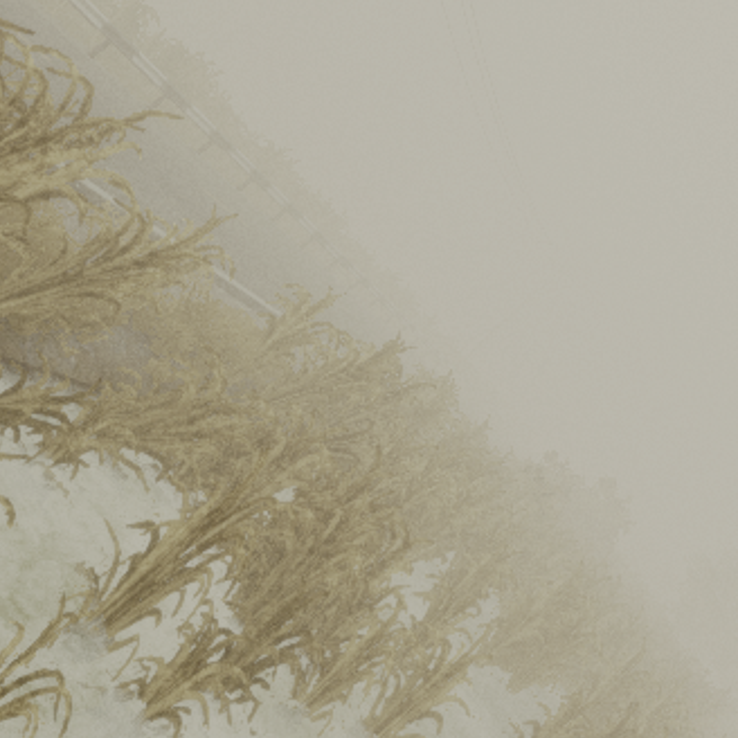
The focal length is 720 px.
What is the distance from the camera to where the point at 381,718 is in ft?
21.9

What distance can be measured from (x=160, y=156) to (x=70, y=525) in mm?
9595

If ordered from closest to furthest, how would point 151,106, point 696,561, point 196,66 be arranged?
1. point 151,106
2. point 196,66
3. point 696,561

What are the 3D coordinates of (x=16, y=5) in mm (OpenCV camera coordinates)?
(-5873, -6278, 12973)

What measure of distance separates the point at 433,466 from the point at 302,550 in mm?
3897

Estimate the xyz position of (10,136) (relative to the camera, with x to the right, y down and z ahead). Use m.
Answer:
(-2.04, -1.39, 4.50)

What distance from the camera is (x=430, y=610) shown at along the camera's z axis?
7997 mm

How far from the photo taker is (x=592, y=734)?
8536 millimetres

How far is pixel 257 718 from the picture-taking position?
629 centimetres

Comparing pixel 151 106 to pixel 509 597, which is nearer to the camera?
pixel 509 597

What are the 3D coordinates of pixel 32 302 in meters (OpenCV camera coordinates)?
(-2.41, -0.53, 5.79)

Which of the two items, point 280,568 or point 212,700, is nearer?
point 212,700

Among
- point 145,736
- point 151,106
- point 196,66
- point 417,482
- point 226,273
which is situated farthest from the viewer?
point 196,66

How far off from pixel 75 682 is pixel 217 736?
1.19 metres

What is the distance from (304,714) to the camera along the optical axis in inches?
241

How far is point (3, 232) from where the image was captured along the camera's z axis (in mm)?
5610

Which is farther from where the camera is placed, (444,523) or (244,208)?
(244,208)

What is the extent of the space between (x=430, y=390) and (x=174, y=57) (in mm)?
12169

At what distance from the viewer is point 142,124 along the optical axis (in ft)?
49.2

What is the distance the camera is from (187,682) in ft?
15.0

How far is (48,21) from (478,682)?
1441 cm

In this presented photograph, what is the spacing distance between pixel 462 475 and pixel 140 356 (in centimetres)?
544
